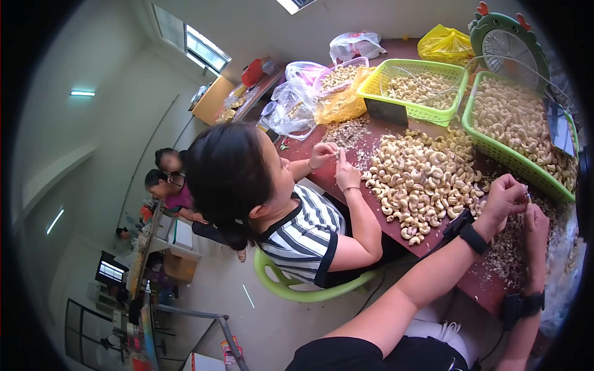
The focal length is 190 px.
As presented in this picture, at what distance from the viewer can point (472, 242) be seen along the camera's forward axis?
0.683 ft

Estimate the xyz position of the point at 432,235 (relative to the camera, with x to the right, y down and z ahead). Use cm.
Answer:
(26.5, 8.3, 31.7)

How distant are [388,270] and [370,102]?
20.27 inches

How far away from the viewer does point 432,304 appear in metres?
0.32

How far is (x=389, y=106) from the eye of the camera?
546 mm

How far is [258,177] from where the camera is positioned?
11.60 inches

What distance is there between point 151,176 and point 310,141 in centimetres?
139.8

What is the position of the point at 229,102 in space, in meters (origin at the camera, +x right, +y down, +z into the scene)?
(-0.825, -1.048, 1.872)

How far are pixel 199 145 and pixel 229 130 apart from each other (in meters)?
0.06

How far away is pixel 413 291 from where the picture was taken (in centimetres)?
24.8

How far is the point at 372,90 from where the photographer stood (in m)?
0.55

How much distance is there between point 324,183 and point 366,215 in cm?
20.4

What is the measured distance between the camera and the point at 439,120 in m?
0.36

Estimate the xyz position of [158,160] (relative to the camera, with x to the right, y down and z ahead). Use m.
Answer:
(-1.114, -0.265, 1.144)

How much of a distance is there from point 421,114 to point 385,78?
0.830 ft

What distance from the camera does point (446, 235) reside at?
27.5 centimetres

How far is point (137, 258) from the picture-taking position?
195.9 centimetres

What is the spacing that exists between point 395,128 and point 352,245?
14.15 inches
